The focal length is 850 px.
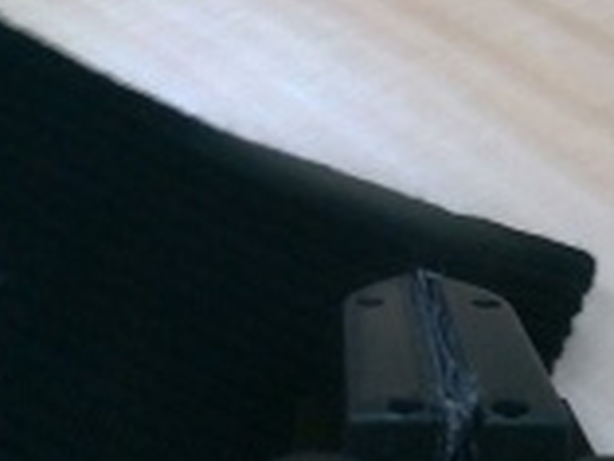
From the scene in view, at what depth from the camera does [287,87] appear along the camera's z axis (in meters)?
0.14

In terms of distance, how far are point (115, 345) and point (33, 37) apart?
0.06m

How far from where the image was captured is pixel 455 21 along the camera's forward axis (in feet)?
0.50

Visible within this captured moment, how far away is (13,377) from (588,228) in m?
0.09

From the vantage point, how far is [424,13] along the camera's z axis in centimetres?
15.3

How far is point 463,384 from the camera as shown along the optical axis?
8.0 cm

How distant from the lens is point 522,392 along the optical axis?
7.8cm

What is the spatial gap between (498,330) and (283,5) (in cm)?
8.5

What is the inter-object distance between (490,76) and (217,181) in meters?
0.06

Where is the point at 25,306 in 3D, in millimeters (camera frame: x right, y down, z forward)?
(-33, 9, 101)

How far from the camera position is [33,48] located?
13.6cm

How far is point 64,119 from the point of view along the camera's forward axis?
0.12m

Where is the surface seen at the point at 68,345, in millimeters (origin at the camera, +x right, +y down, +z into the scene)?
(-27, 14, 98)

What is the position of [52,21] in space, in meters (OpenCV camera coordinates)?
(-0.044, -0.036, 0.152)

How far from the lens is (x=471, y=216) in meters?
0.12

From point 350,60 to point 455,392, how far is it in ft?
0.27

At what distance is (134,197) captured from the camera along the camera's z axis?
0.373 ft
